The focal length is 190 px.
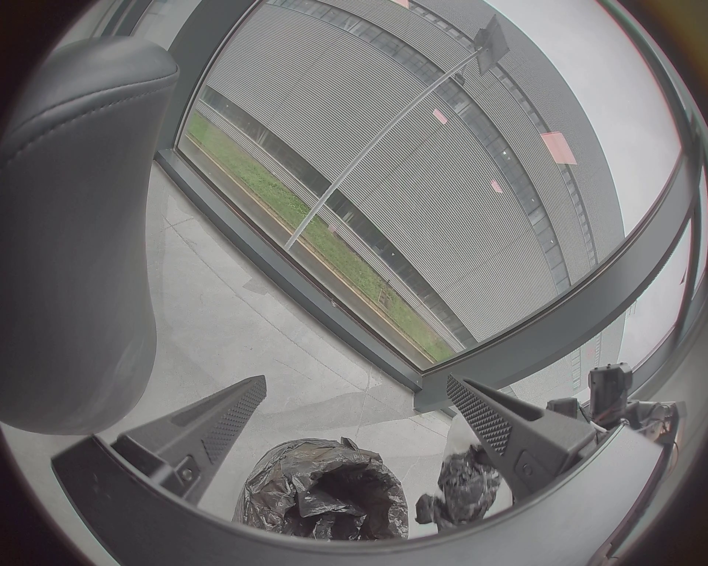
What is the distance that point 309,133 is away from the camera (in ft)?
1.341

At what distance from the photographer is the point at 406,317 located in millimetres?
644

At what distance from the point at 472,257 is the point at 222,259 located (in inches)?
28.24

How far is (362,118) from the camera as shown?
36.7 cm

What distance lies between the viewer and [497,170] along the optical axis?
0.357 metres

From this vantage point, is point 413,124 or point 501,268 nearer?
point 413,124

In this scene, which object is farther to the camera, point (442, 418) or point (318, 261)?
point (442, 418)

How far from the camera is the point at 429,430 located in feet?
2.146

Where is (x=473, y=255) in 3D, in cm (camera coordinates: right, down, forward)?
(33.3, -7.9, 47.8)

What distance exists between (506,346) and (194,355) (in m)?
0.914

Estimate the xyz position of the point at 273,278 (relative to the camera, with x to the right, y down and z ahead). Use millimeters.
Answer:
(-254, -18, 576)

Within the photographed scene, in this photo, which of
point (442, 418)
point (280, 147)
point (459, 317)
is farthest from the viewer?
point (442, 418)

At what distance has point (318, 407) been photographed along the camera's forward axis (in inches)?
17.51

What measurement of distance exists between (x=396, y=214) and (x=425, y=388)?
0.685 meters

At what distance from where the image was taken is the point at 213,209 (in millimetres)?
501

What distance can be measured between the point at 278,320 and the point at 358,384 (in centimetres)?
32.5

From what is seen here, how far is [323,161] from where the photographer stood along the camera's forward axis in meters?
0.443

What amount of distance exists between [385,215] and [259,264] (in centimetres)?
40.7

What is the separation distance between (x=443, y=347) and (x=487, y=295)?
271mm

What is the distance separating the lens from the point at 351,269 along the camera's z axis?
1.954 ft

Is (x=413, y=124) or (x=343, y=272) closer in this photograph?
(x=413, y=124)

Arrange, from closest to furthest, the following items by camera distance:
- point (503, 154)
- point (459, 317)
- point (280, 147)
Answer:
point (503, 154) → point (280, 147) → point (459, 317)

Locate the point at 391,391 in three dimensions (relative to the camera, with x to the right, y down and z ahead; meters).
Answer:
(0.143, 0.410, 0.658)
